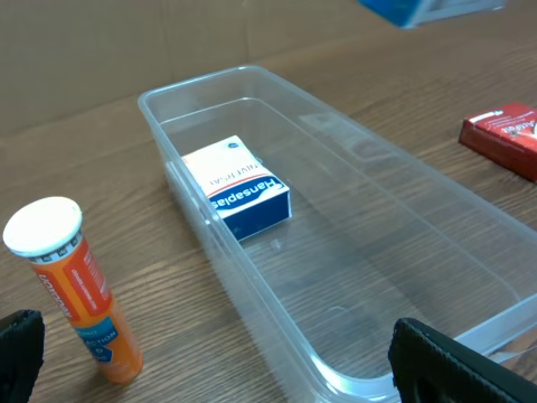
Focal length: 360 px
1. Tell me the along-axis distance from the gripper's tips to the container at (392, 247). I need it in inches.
~6.4 inches
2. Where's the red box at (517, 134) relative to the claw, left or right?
Right
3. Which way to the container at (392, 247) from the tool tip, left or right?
Right
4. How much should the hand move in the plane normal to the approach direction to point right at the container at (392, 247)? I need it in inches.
5.3 inches to the right and 3.1 inches down
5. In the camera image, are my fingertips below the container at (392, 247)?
Yes
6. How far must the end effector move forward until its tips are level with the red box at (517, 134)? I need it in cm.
~27.3 centimeters
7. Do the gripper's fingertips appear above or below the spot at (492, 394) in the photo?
Above
